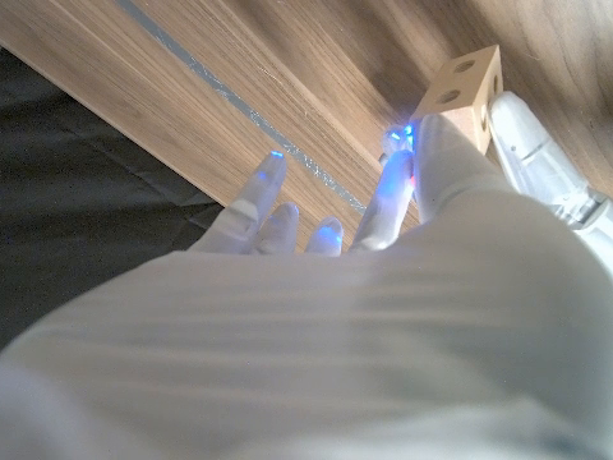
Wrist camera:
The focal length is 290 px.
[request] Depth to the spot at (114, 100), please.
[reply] 47.1 cm, roughly.
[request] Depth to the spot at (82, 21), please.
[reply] 37.5 cm, roughly.
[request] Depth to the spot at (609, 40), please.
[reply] 20.3 cm, roughly.
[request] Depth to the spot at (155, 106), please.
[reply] 44.7 cm, roughly.
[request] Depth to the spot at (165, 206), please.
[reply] 54.7 cm, roughly.
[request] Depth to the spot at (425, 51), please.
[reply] 25.4 cm, roughly.
